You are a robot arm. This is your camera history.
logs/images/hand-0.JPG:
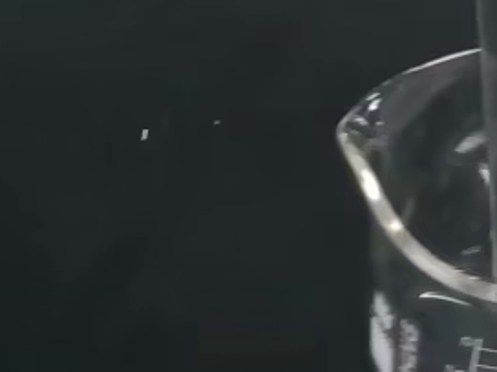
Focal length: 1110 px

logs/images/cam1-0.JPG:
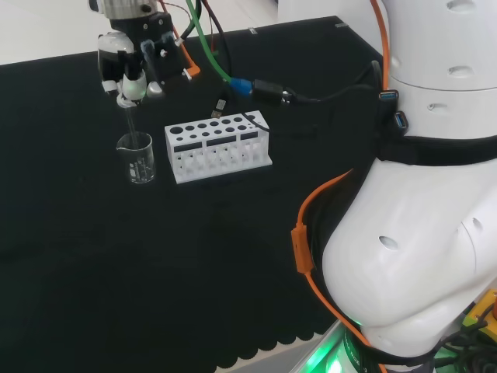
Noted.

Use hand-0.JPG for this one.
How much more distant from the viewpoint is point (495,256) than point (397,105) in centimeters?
4.2
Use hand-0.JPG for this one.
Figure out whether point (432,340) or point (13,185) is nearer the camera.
point (432,340)
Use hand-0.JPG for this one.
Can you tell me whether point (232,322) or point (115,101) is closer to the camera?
point (232,322)
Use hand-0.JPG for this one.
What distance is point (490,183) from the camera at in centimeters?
27.9
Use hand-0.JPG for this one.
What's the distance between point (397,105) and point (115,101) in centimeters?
14.8
